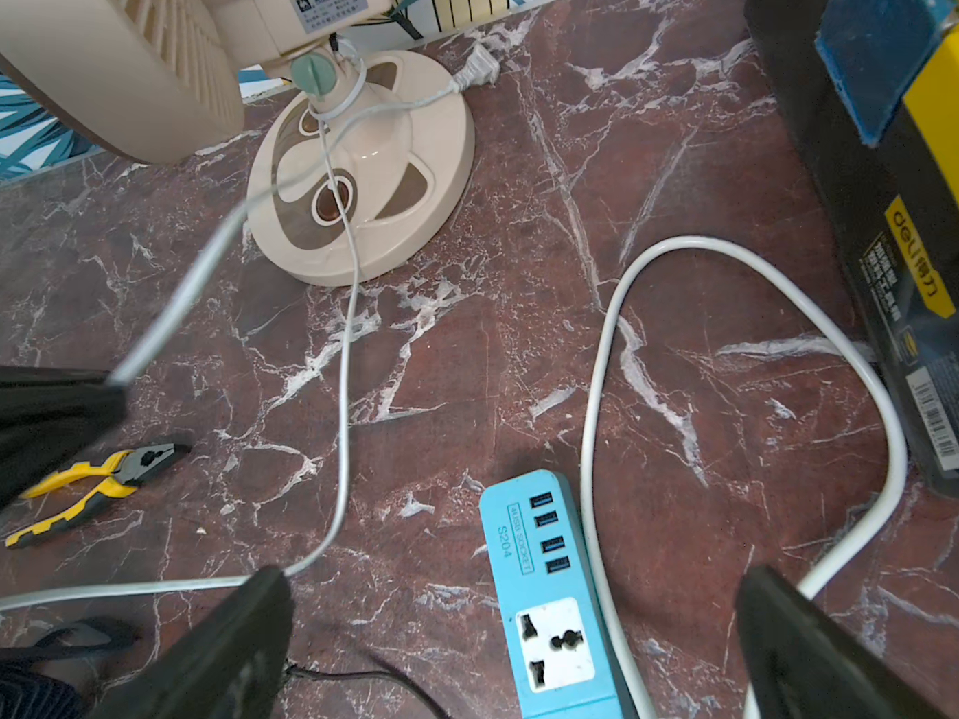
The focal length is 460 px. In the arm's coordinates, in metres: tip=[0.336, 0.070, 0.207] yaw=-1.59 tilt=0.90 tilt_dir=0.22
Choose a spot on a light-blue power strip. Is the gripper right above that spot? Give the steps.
Light-blue power strip: pixel (575, 704)
Where the gripper would land: (609, 556)
Offset right in the picture ≈ -0.018 m
Offset up in the picture ≈ -0.060 m
Picture right, in the arm's axes = (cos(yaw), sin(yaw)) = (cos(-1.59), sin(-1.59)) = (-0.019, -1.000)
Picture up, in the arm's axes = (-sin(yaw), cos(yaw)) = (1.000, -0.019)
Move = offset right × picture right + offset up × picture up = -0.018 × (-0.019, -1.000) + (-0.060) × (1.000, -0.019) = (-0.060, 0.019) m
New position = tip + move = (0.336, 0.070) + (-0.060, 0.019) = (0.276, 0.089) m
Length of the move = √((-0.060)² + 0.019²) = 0.063 m
Lined up (within 0.02 m)? 0.063 ≥ 0.02, so no
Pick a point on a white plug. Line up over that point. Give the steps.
White plug: pixel (479, 73)
Where the gripper would land: (609, 556)
Offset right in the picture ≈ -0.087 m
Offset up in the picture ≈ 0.362 m
Picture right, in the arm's axes = (cos(yaw), sin(yaw)) = (cos(-1.59), sin(-1.59)) = (-0.019, -1.000)
Picture up, in the arm's axes = (-sin(yaw), cos(yaw)) = (1.000, -0.019)
Move = offset right × picture right + offset up × picture up = -0.087 × (-0.019, -1.000) + 0.362 × (1.000, -0.019) = (0.364, 0.080) m
New position = tip + move = (0.336, 0.070) + (0.364, 0.080) = (0.700, 0.150) m
Length of the move = √(0.364² + 0.080²) = 0.373 m
Lined up before the move (within 0.02 m)? 0.373 ≥ 0.02, so no
